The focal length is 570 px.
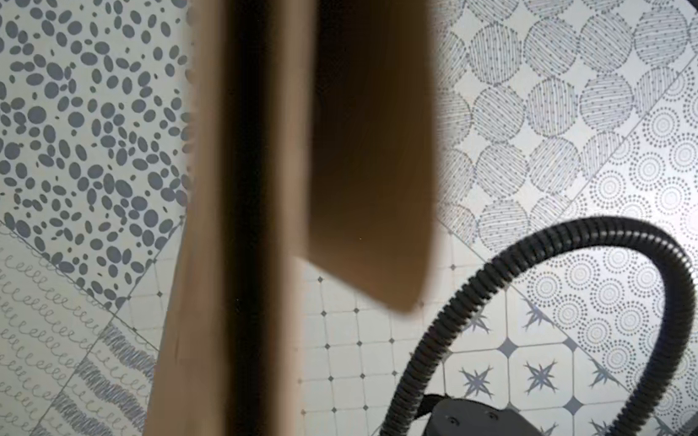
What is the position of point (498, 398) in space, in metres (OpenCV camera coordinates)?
(0.187, 0.221, 0.750)

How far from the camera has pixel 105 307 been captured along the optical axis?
0.68 meters

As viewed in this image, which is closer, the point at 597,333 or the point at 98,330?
the point at 98,330

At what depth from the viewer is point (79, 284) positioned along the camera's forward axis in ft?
2.20

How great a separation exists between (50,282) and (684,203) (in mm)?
776

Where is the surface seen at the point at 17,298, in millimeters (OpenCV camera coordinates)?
(-424, 93, 662)

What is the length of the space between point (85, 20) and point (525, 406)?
702 mm

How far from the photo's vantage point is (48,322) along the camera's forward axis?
0.67m

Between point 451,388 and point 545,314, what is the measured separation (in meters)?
0.14

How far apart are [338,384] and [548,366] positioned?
26.5 cm

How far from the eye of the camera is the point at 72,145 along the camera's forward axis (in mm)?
668

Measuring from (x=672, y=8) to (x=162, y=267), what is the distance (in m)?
0.64

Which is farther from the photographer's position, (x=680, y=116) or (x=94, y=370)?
(x=680, y=116)

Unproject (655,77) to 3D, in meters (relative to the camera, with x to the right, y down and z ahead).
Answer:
(0.335, -0.139, 0.748)

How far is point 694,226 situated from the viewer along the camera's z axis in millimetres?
770

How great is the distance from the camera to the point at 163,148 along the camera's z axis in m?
0.68

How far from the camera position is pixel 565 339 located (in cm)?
75.7

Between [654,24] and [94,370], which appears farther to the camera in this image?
[654,24]

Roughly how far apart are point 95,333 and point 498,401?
1.722 ft

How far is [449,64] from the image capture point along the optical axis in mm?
715

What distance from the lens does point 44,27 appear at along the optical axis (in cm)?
66.2
